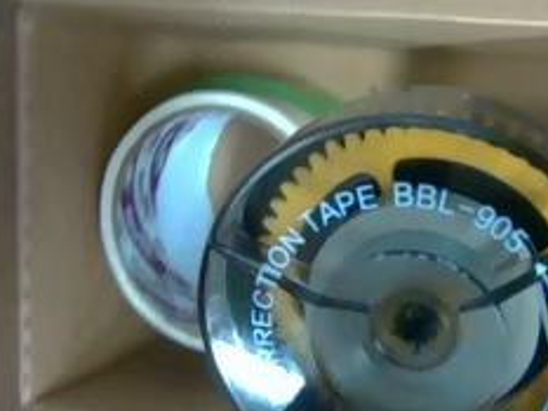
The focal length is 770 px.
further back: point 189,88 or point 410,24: Point 189,88
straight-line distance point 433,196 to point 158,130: 208 mm
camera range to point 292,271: 89 mm
